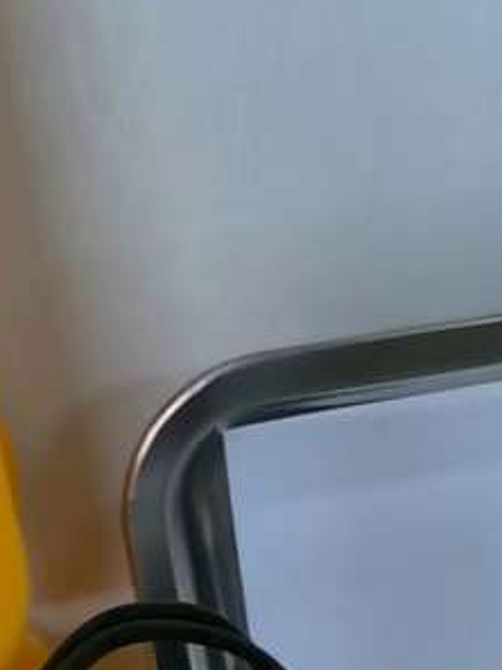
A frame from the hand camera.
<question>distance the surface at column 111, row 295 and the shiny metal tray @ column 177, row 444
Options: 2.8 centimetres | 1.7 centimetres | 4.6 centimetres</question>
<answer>4.6 centimetres</answer>
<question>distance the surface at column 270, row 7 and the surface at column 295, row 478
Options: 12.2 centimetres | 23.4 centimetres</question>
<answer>12.2 centimetres</answer>
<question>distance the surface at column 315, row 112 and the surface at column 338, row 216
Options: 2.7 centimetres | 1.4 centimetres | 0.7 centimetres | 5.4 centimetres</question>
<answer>2.7 centimetres</answer>
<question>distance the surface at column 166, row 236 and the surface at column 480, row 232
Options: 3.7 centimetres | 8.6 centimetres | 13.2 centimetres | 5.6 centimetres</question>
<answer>8.6 centimetres</answer>
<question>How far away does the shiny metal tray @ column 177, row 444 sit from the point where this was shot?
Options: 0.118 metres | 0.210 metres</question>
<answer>0.210 metres</answer>
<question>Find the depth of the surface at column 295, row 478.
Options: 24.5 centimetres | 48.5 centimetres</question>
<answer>24.5 centimetres</answer>
